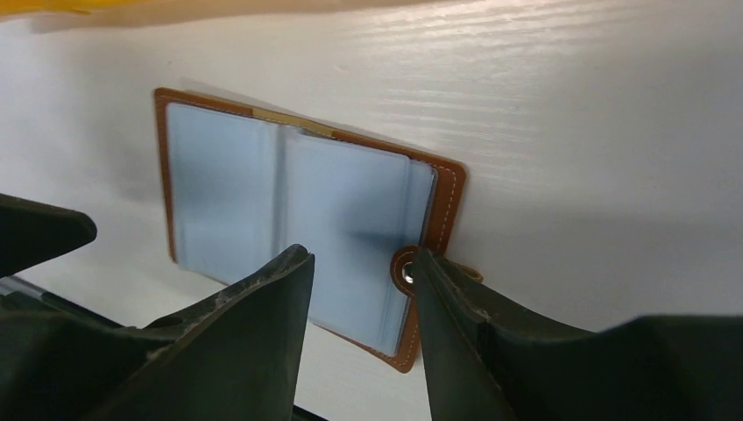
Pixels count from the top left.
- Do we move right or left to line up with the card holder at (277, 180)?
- left
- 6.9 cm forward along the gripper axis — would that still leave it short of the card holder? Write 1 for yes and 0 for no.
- 0
